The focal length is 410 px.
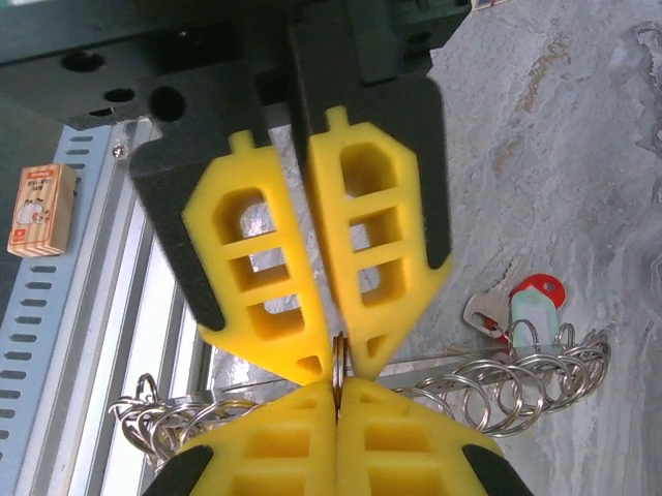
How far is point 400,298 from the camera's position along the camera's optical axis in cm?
8.9

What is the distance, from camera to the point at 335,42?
70mm

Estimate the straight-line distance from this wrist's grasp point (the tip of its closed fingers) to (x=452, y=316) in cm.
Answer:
14.8

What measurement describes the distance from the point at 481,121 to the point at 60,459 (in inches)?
12.67

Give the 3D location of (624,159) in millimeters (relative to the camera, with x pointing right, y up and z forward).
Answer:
(179, 55, 246)

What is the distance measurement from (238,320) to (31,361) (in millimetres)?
232

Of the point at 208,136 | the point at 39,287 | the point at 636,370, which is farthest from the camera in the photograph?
the point at 39,287

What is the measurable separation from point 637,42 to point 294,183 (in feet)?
0.825

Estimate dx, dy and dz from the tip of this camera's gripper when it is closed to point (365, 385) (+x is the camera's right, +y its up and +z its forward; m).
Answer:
(0.006, 0.006, -0.008)

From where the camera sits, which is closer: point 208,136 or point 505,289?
point 208,136

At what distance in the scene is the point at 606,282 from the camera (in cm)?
22.3

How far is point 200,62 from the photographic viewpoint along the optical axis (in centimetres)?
7.6

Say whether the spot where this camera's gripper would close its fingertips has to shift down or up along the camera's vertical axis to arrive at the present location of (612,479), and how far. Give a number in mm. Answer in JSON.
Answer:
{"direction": "down", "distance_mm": 77}

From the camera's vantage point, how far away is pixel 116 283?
0.828 ft

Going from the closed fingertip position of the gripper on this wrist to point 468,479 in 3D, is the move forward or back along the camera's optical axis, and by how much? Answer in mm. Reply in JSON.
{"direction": "back", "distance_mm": 39}

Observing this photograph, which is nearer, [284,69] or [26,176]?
[284,69]

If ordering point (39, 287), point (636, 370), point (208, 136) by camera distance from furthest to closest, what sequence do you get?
point (39, 287) → point (636, 370) → point (208, 136)

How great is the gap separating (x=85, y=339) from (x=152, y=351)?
45 mm

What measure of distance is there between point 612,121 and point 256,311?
274 mm

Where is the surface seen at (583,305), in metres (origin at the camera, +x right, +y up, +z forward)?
(0.139, -0.031, 0.221)

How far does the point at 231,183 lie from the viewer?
0.242ft

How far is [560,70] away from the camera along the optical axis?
271mm

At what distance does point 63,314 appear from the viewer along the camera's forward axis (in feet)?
0.817

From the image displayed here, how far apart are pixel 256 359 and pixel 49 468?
0.709 ft

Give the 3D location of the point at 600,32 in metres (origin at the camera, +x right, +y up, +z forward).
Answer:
(0.186, 0.150, 0.277)

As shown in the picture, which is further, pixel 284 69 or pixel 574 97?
pixel 574 97

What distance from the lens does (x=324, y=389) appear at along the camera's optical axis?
8.5cm
